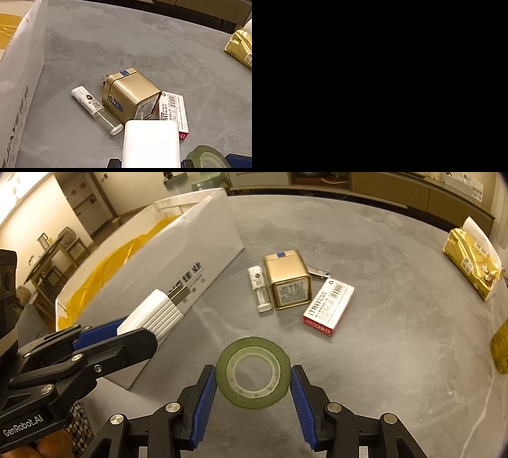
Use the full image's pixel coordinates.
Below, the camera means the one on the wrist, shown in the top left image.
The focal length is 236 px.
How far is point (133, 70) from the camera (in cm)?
28.8
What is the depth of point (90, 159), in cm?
23.9
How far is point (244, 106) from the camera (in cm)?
39.3
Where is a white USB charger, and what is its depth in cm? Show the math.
Location: (150, 157)
Endpoints: (121, 161), (180, 161)
Size in pixels = 180 − 121 = 59 px
Physical size ≈ 3.0 cm
Depth = focal length × physical size / size in pixels = 236 × 3.0 / 59 = 12.0 cm
